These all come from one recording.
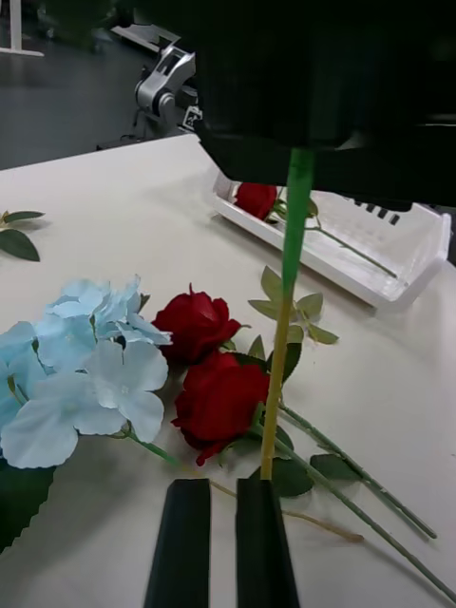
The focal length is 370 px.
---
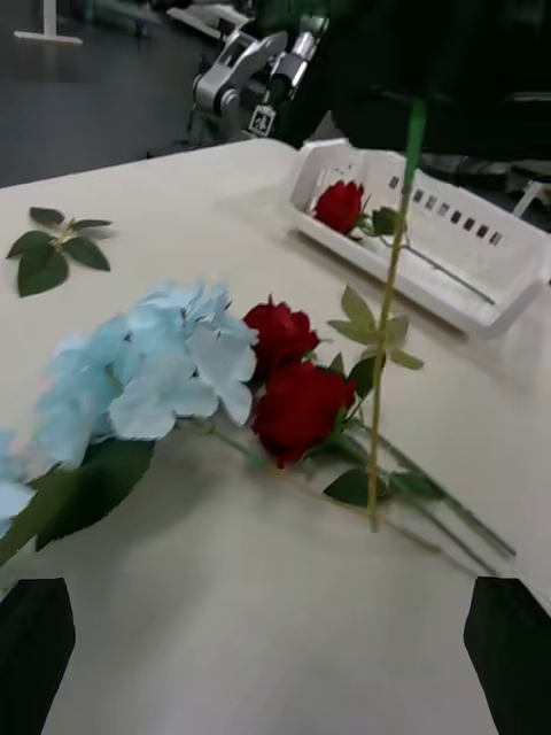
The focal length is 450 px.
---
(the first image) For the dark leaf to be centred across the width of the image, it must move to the right.
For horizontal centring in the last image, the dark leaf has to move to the right.
